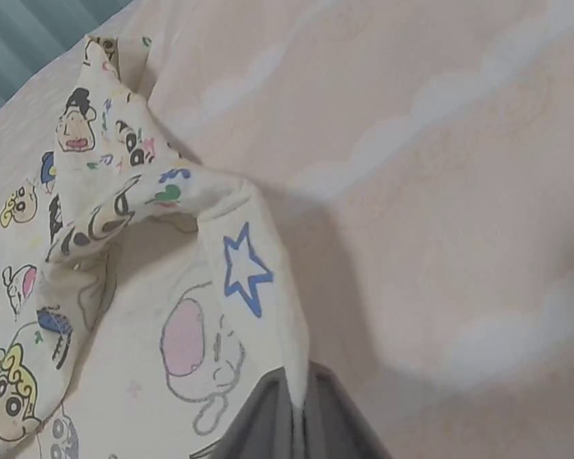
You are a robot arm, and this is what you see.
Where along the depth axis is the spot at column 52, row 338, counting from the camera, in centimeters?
13.5
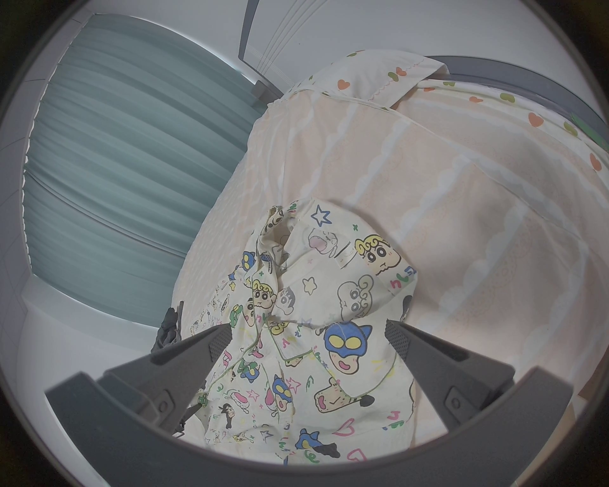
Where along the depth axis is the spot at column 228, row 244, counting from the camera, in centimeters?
51.0
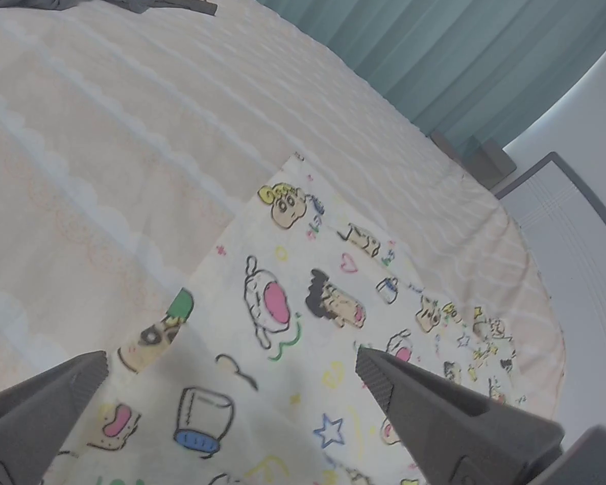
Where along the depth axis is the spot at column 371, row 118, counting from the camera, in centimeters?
65.3
